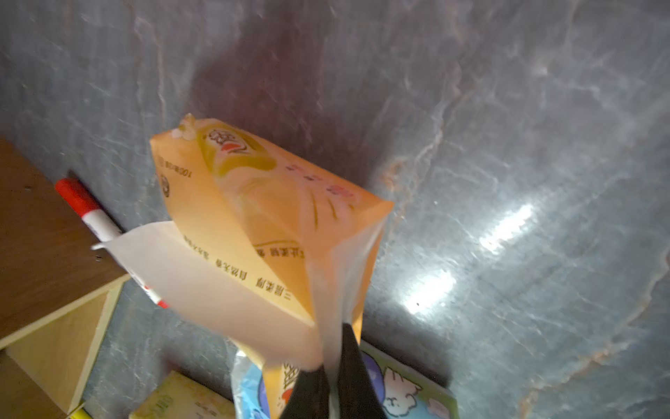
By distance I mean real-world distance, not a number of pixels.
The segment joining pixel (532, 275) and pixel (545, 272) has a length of 0.006 meters.
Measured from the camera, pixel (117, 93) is 0.183 meters away.
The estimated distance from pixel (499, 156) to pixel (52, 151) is 0.371 meters.
